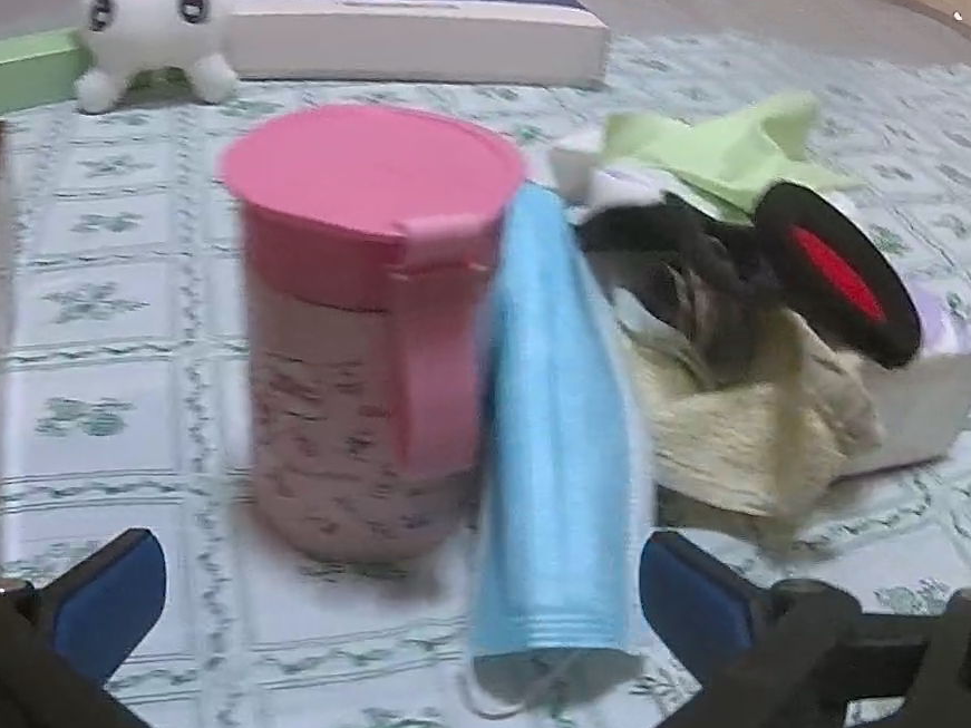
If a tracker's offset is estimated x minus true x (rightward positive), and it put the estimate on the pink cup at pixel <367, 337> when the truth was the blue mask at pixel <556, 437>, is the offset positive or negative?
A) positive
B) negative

B

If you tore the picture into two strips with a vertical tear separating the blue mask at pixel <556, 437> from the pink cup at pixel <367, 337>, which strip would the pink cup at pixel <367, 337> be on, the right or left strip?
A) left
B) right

A

